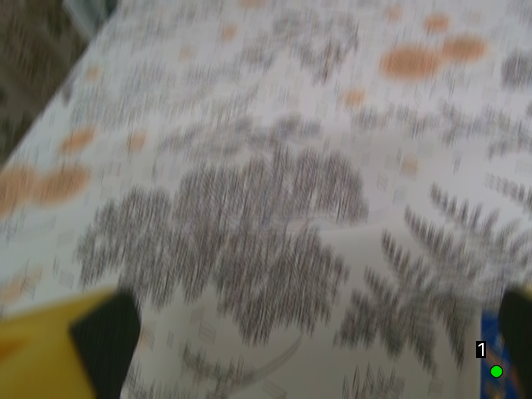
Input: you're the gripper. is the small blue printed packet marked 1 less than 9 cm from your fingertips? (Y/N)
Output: Y
